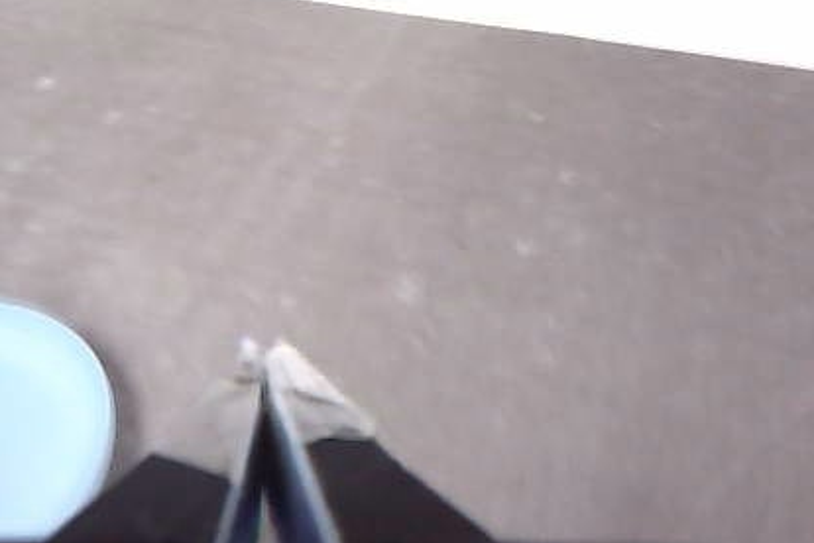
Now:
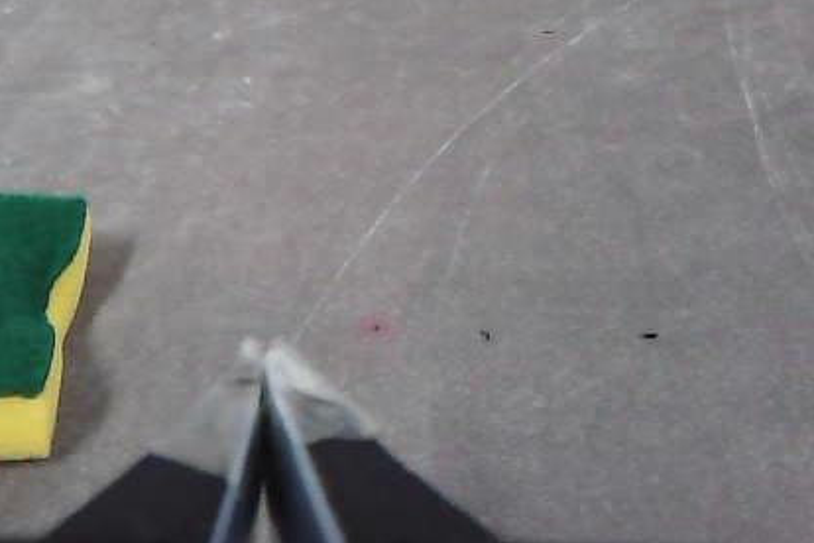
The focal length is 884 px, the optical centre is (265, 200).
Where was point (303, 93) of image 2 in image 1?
[604, 359]
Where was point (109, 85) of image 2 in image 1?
[423, 296]
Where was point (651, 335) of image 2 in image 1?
out of view
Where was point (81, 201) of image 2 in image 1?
hidden
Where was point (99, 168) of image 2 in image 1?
[418, 411]
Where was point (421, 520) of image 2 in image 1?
on the gripper
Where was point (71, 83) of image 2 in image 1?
[390, 286]
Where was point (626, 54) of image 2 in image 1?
out of view
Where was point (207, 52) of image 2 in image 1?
[513, 272]
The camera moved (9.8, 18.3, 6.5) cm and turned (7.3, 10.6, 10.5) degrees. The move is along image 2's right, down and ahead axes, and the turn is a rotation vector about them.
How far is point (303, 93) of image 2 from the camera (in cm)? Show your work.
Same point in image 1: (604, 359)
Lens distortion: small
With the camera's turn undone = (604, 359) rotated by (-7.3, -10.6, -10.5) degrees = (466, 417)
Parallax in y = 417 - 93 = 324 px
Pixels from centre = 417 - 200 = 217 px
Depth = (focal length * move down - pixels from centre * move ahead) / parallax = (884 * 18.3 - 217 * 6.5) / 324 = (16177.2 - 1410.5) / 324 = 14766.7 / 324 = 45.6 cm
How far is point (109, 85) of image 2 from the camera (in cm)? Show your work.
Same point in image 1: (423, 296)
Lens distortion: small
With the camera's turn undone = (423, 296) rotated by (-7.3, -10.6, -10.5) degrees = (285, 393)
Parallax in y = 393 - 85 = 308 px
Pixels from centre = 393 - 200 = 193 px
Depth = (focal length * move down - pixels from centre * move ahead) / parallax = (884 * 18.3 - 193 * 6.5) / 308 = (16177.2 - 1254.5) / 308 = 14922.7 / 308 = 48.5 cm
